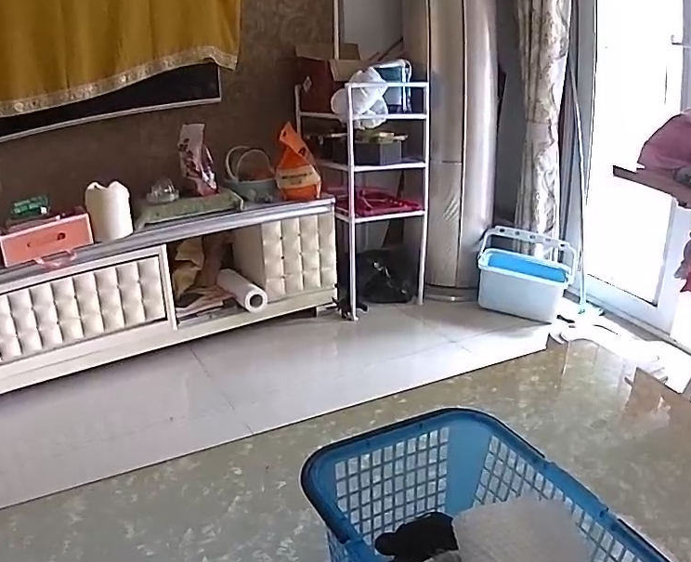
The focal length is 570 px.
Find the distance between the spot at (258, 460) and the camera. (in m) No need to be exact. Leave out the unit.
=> 0.61
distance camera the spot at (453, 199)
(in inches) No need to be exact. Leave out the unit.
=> 82
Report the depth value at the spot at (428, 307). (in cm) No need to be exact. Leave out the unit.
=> 209
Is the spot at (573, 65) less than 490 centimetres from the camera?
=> Yes.
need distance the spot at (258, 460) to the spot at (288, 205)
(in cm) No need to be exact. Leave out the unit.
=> 129
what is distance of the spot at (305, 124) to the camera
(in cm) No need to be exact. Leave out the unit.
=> 202
